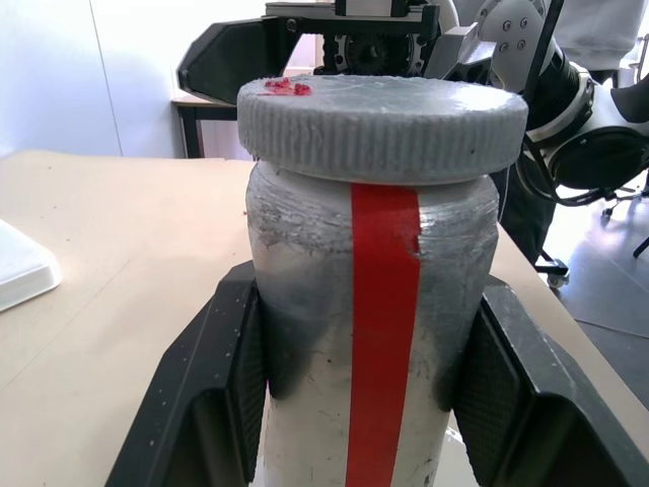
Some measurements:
Q1. Which is farther away in this picture, point (538,142) or point (74,409)? Reply in plain English.
A1. Comparing point (74,409) and point (538,142), the more distant object is point (538,142).

Q2. Guess how far point (484,348) is from the lens. Use inches. Reply in plain English.
A2. Measured from the camera, point (484,348) is 2.7 inches away.

Q3. Who is nearer to the camera, point (309,144) or point (591,350)? Reply in plain English.
A3. Of point (591,350) and point (309,144), the one nearer the lens is point (309,144).

Q4. Tell me the distance between the camera and point (579,88). Use inches. Reply in plain English.
A4. In this image, the depth of point (579,88) is roughly 10.9 inches.

